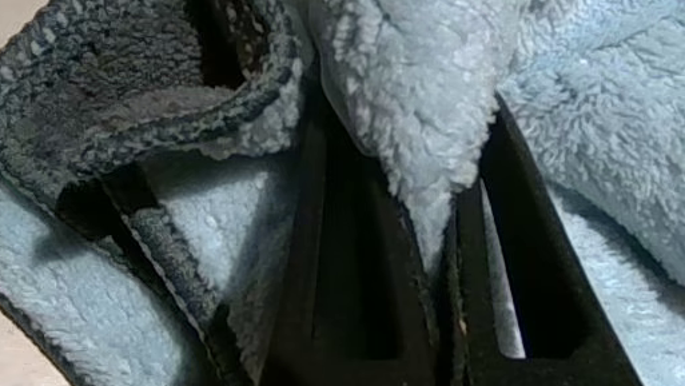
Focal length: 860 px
> Give me the range from the camera to the spot at pixel (536, 277). [cm] Reply in plain English.
Relative to the camera, the spot at pixel (536, 277) sits at a depth of 9.3 centimetres.
> Next: the spot at pixel (681, 345) or the spot at pixel (18, 10), which is closer to the camera? Reply in plain English.
Of the two, the spot at pixel (681, 345) and the spot at pixel (18, 10), the one nearest the camera is the spot at pixel (681, 345).
> What depth would a depth sensor at the camera report for the spot at pixel (241, 62)? [cm] Reply in plain English.
The camera depth at the spot at pixel (241, 62) is 12.4 centimetres.
> How far away does the spot at pixel (552, 221) sit from the point where this was shot? [cm] Reply in plain English.
The distance from the camera to the spot at pixel (552, 221) is 9.5 centimetres.
> How far away from the viewer does the spot at pixel (520, 305) sit? [cm] Reply in plain English.
From where the picture was taken, the spot at pixel (520, 305) is about 9.4 centimetres away.
> the depth at the spot at pixel (565, 27)? [cm] Reply in plain English.
The estimated depth of the spot at pixel (565, 27) from the camera is 12.4 centimetres.
> distance from the spot at pixel (241, 62) to the spot at pixel (552, 221)? [cm] Reply in plain English.
distance from the spot at pixel (241, 62) to the spot at pixel (552, 221) is roughly 5.3 centimetres
